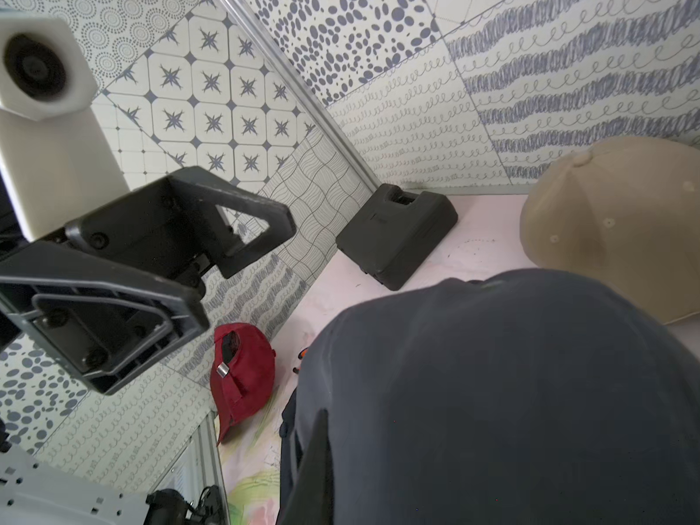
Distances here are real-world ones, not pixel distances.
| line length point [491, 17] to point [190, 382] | 86.8 centimetres |
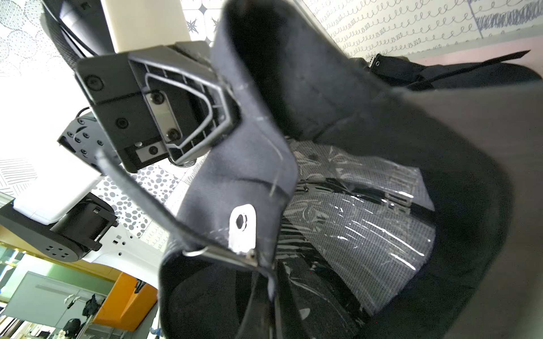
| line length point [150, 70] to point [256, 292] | 11.3 centimetres |
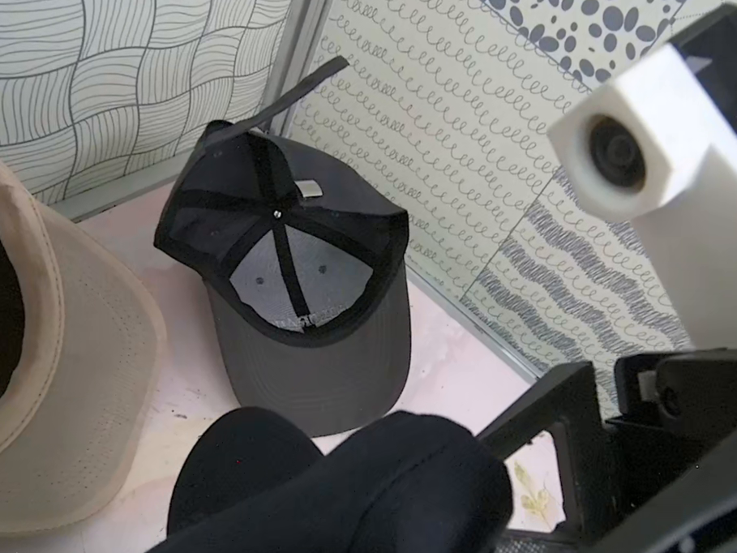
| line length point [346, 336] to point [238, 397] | 11.1 centimetres |
